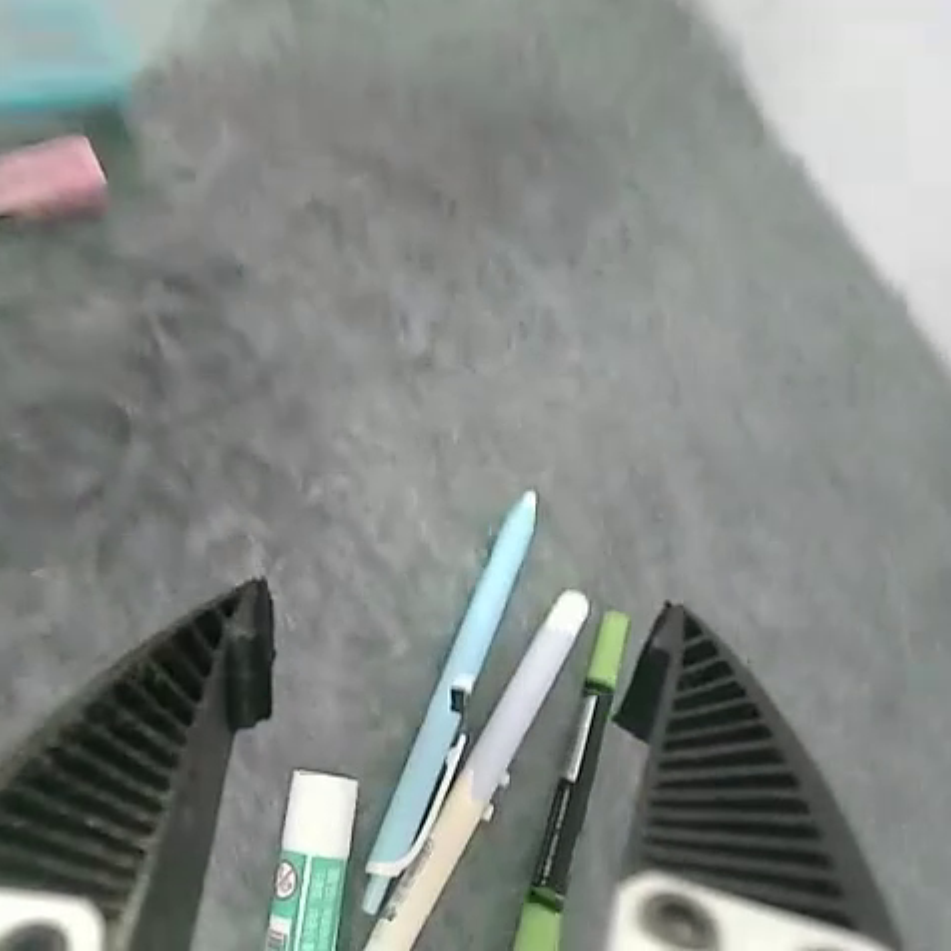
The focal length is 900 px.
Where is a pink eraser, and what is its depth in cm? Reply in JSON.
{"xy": [4, 188], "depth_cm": 28.4}
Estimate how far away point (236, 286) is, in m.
0.31
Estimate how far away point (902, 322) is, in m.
0.40
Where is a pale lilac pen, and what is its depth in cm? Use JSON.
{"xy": [510, 742], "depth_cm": 29.0}
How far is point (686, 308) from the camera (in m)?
0.37
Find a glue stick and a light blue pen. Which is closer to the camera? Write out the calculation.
Glue stick: pixel (302, 854), depth: about 26.2 cm
Light blue pen: pixel (464, 692), depth: about 29.1 cm
Comparison: 26.2 < 29.1
Answer: glue stick
